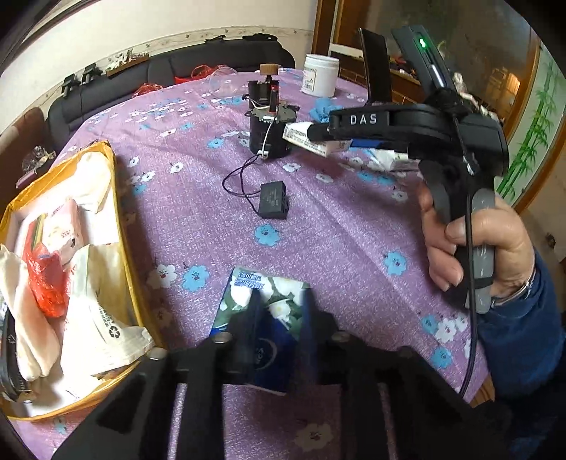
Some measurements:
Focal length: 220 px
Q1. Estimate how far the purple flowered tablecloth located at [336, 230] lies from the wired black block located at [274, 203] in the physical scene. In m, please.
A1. around 0.062 m

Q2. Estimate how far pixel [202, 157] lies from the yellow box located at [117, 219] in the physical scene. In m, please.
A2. around 0.149 m

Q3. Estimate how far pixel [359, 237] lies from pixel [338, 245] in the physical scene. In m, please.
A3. around 0.025 m

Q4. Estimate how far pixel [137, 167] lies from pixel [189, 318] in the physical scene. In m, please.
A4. around 0.227 m

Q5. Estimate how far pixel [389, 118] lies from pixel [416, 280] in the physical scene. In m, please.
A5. around 0.140 m

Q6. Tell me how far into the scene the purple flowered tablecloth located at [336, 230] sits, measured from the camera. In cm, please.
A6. around 19.7 cm

